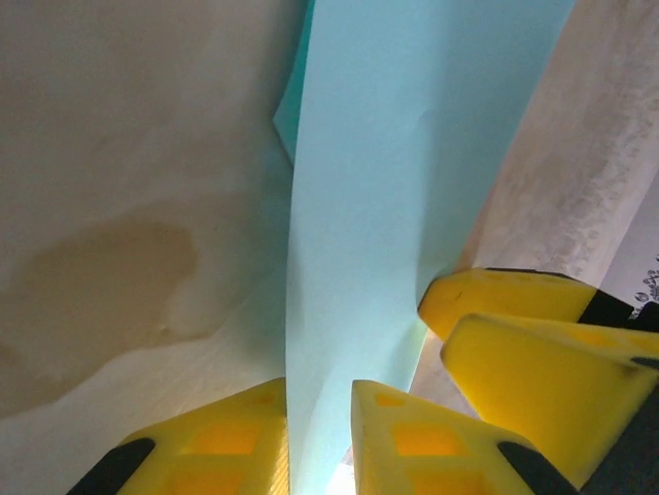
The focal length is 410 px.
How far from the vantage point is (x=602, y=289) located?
58.1 cm

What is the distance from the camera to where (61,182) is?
0.050m

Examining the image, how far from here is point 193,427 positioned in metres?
0.068

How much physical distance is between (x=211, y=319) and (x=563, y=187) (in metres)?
0.205

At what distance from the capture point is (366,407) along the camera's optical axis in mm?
75

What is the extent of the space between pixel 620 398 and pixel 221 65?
0.300 ft

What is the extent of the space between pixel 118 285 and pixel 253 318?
1.20 inches

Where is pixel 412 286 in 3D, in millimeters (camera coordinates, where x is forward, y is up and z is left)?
(130, -11, -29)

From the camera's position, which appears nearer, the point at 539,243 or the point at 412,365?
the point at 412,365

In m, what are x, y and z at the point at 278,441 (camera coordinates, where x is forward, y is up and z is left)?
(0.064, -0.030, 0.007)

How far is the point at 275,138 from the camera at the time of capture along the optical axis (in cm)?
7.0

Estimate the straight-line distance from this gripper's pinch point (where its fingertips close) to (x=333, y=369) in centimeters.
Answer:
2.0

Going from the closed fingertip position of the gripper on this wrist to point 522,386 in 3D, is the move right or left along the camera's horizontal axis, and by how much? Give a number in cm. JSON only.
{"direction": "right", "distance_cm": 4.3}

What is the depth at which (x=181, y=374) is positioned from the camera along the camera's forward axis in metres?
0.077

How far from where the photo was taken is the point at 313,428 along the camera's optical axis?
118mm

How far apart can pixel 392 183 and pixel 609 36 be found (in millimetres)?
143

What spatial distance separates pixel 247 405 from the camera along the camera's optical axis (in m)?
0.076

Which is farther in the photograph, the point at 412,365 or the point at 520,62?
the point at 412,365

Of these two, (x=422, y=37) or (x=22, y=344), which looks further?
(x=422, y=37)

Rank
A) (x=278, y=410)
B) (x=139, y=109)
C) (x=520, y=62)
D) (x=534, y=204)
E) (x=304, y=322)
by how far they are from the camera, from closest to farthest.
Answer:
(x=139, y=109), (x=278, y=410), (x=304, y=322), (x=520, y=62), (x=534, y=204)

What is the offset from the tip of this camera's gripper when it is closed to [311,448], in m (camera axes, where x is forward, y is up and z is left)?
(0.027, -0.025, 0.004)

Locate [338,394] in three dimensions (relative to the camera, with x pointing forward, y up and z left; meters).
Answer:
(0.122, -0.043, -0.005)

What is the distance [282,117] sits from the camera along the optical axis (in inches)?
2.72

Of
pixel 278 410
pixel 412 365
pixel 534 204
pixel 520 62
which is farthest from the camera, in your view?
pixel 534 204

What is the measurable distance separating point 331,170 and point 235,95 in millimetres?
26

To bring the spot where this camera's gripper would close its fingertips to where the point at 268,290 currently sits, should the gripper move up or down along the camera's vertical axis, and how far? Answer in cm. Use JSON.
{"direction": "up", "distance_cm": 2.6}
